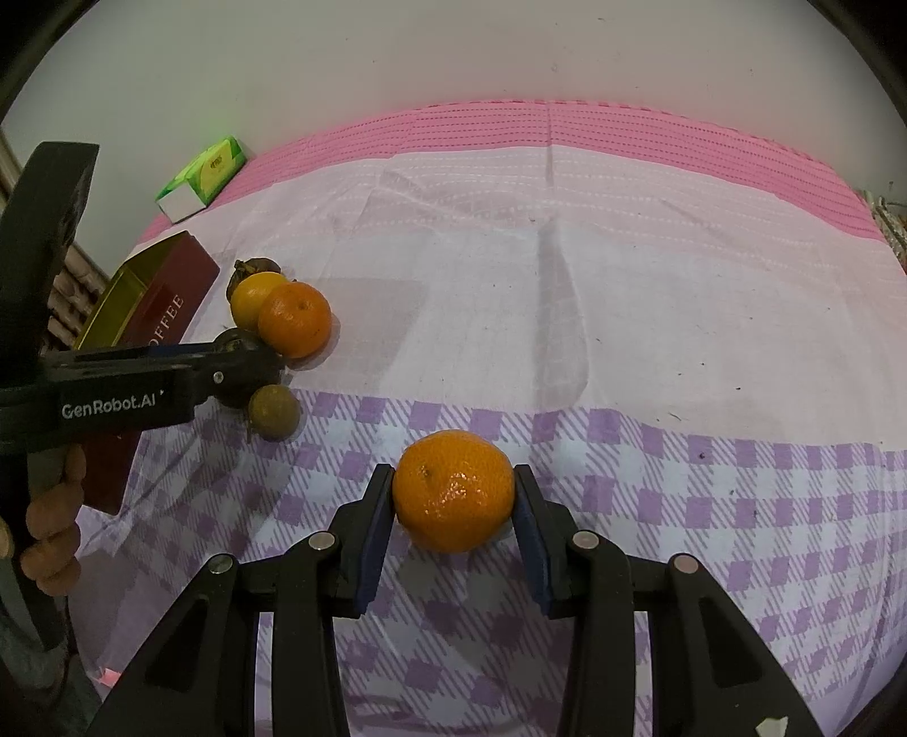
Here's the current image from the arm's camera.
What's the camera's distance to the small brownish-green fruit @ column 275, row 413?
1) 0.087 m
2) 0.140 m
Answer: 2
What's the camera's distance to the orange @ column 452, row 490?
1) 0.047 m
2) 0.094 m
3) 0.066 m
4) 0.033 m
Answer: 2
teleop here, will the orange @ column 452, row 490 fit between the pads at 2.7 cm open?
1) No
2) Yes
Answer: 1
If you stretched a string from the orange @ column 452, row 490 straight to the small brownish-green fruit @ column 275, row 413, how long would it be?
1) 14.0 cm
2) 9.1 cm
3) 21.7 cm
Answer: 2
